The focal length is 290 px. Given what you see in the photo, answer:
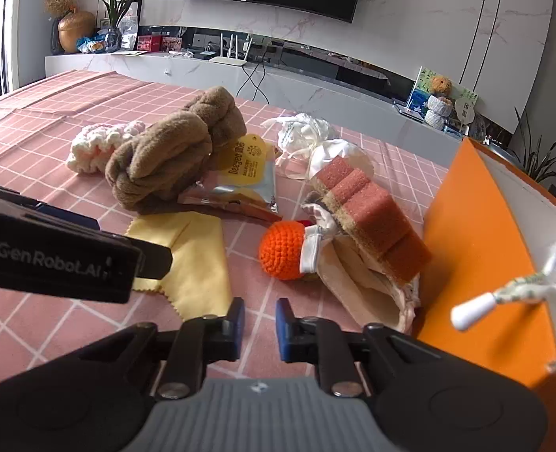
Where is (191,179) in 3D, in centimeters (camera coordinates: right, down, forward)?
(-7.3, -4.0, 24.2)

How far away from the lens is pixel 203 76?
146.1 centimetres

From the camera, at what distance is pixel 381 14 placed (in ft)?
4.083

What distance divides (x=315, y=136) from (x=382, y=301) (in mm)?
196

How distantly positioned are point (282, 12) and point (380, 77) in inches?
26.81

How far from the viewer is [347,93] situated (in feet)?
4.556

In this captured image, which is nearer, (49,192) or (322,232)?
(322,232)

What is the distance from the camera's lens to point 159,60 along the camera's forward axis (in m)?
1.448

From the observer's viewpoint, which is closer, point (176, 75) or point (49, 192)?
point (49, 192)

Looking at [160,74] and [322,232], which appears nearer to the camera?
[322,232]

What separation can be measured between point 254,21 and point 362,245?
1.784 meters

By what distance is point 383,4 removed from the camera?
1207 mm

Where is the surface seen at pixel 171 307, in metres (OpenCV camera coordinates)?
(-0.069, 0.053, 0.177)

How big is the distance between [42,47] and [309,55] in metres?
2.205

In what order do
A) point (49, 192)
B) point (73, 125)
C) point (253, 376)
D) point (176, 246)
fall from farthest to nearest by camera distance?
point (73, 125)
point (49, 192)
point (176, 246)
point (253, 376)

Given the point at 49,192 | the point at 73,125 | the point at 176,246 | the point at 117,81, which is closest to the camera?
the point at 176,246

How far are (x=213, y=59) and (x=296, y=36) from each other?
49.9 centimetres

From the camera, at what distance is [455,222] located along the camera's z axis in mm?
213

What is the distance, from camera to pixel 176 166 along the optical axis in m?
0.218

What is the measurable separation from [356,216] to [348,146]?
0.153 meters

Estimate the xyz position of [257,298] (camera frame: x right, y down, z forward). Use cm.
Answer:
(-1.4, 5.0, 19.9)

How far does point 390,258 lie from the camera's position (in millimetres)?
169

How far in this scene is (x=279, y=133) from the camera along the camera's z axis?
342mm
